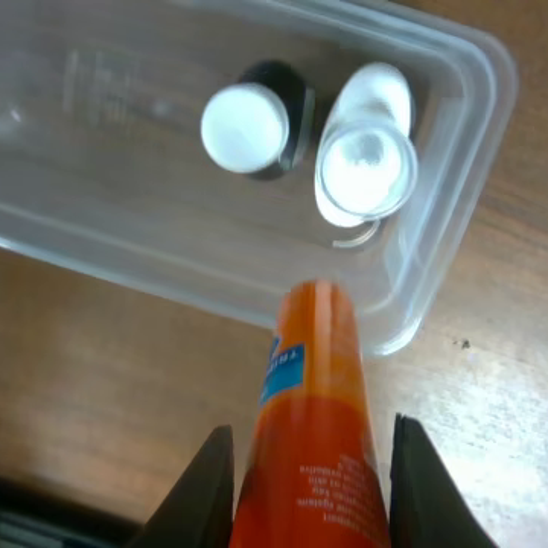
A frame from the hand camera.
### width check, the white cap at (245, 128) vs 20 mm: is it wider
Return a boolean.
true

### distance camera the white cap at (245, 128)
174 mm

### Work out how far the orange plastic bottle is from the camera's viewpoint.
76 mm

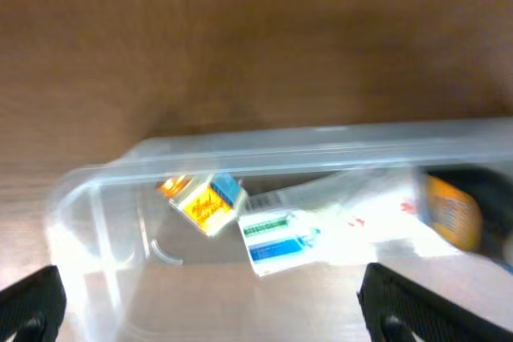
### distance camera the small bottle at (207, 196)
184 mm

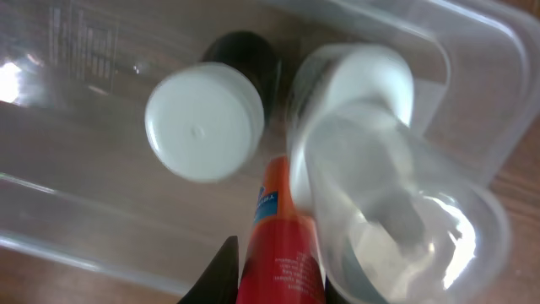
### distance camera the white cap
68 mm

